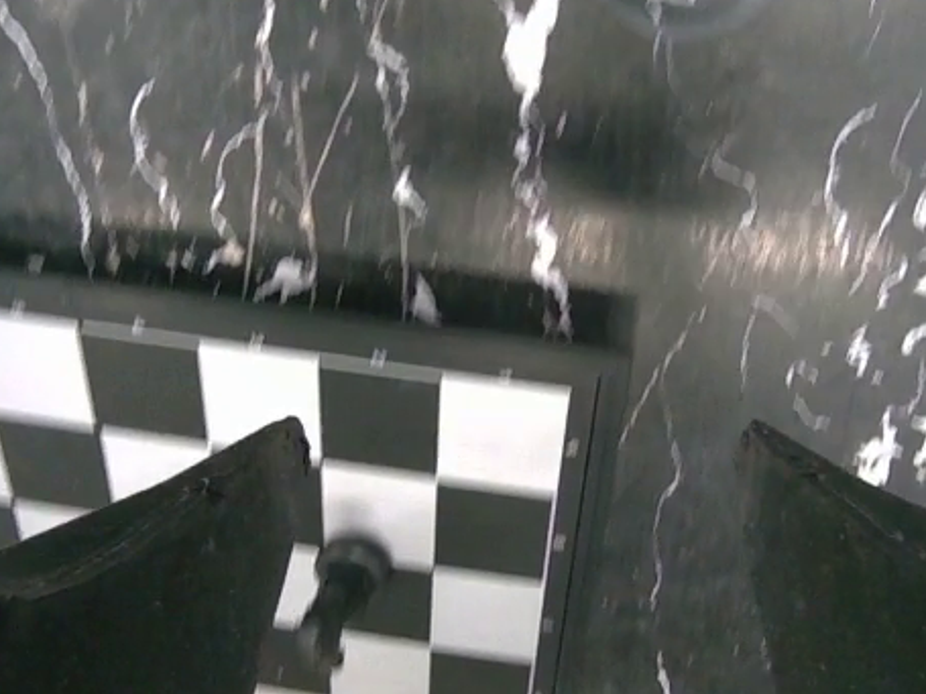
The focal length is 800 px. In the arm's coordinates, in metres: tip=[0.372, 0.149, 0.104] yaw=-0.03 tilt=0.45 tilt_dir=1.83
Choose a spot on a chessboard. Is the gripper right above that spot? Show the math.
Chessboard: at (37, 399)
Where the gripper would land: (561, 279)
Error right in the image ≈ -0.159 m
Error up in the image ≈ -0.040 m
Image right, in the arm's axes = (cos(yaw), sin(yaw)) = (cos(-0.03), sin(-0.03)) = (1.000, -0.030)
Image up, in the arm's axes = (-sin(yaw), cos(yaw)) = (0.030, 1.000)
Move = error right × image right + error up × image up = -0.159 × (1.000, -0.030) + (-0.040) × (0.030, 1.000) = (-0.160, -0.035) m
New position = tip + move = (0.372, 0.149) + (-0.160, -0.035) = (0.212, 0.114) m
Distance to move = √((-0.160)² + (-0.035)²) = 0.164 m
Lined up (within 0.02 m)? 0.164 ≥ 0.02, so no
